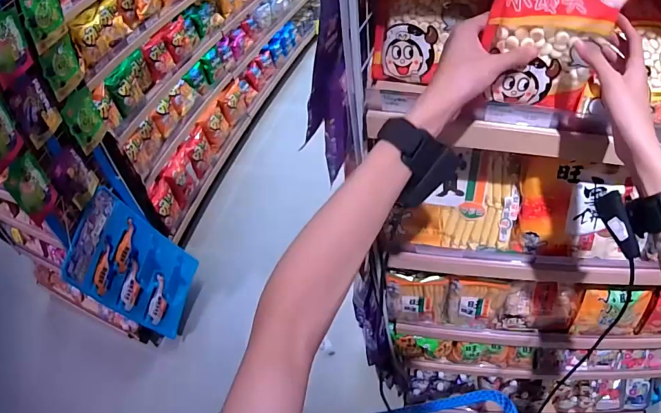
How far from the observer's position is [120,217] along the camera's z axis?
153.6 centimetres

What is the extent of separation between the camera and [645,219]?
1.007 ft

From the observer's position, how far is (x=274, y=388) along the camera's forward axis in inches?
10.39

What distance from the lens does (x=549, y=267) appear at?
0.647 m

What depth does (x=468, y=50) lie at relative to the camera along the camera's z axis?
36.3cm

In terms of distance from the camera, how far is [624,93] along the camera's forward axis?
0.975 ft

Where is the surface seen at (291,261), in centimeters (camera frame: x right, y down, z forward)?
(-3.3, 4.3, 34.2)

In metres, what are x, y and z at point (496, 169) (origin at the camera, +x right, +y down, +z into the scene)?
(0.252, -0.056, 0.610)

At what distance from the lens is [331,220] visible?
1.122 feet

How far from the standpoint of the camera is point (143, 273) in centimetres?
164.3

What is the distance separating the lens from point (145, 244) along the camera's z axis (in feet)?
5.412

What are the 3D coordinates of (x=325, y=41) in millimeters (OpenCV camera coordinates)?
(-13, -176, 439)
